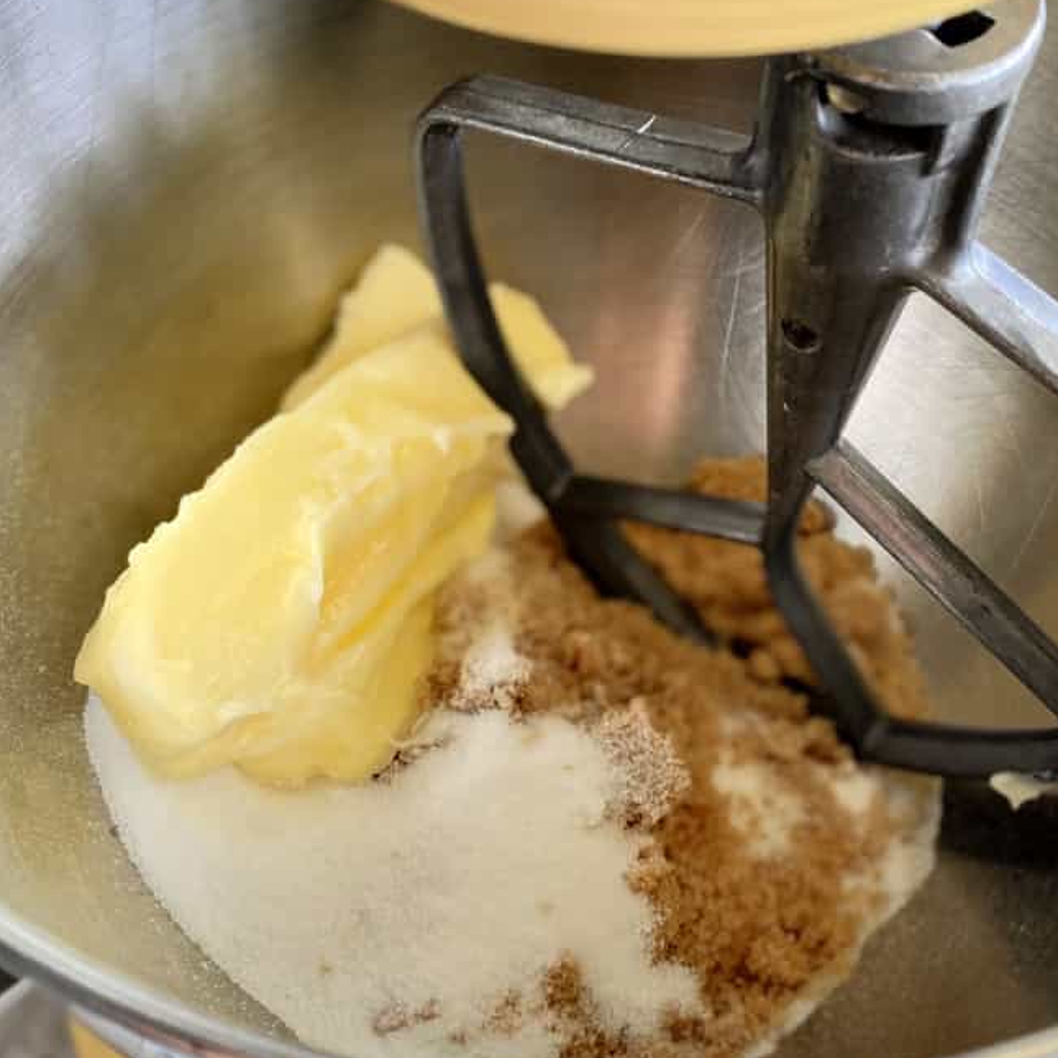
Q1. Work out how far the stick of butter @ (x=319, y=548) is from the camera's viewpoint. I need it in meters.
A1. 0.326 m

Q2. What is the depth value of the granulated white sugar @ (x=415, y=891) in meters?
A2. 0.323 m

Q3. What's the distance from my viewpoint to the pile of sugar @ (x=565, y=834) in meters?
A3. 0.331 m

